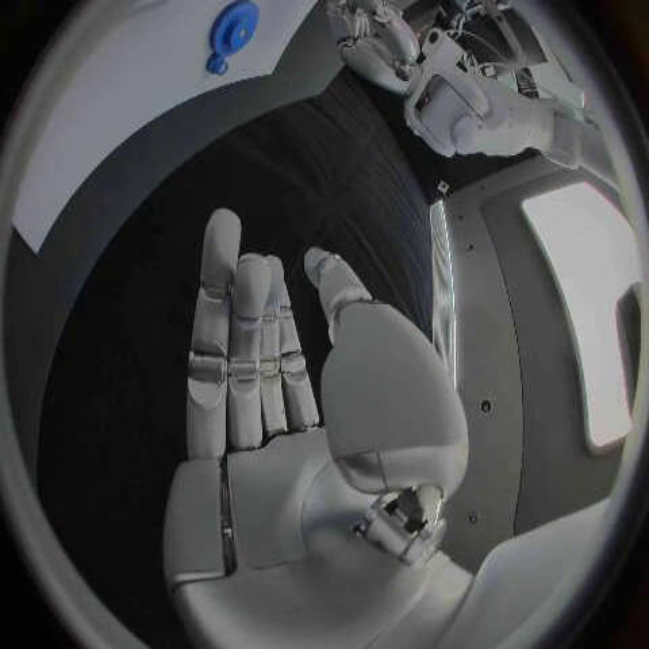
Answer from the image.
Operator: Looking at this photo, would you say the spot at (433, 166) is nearer to the camera than the spot at (299, 229)? Reply YES or NO.
Robot: NO.
Operator: Looking at this photo, would you say the spot at (403, 138) is nearer to the camera than the spot at (446, 211)? Reply YES or NO.
Robot: YES.
Operator: Looking at this photo, would you say the spot at (307, 214) is nearer to the camera than the spot at (183, 358)? Reply YES or NO.
Robot: NO.
Operator: How far away from the viewer does the spot at (379, 161) sit in m? Roughly is fine. Leave out the unit.
Robot: 1.3
Operator: what is distance between the spot at (433, 166) and the spot at (379, 161)
Measure in m. Roughly is fine. Leave out the unit.
Robot: 1.6
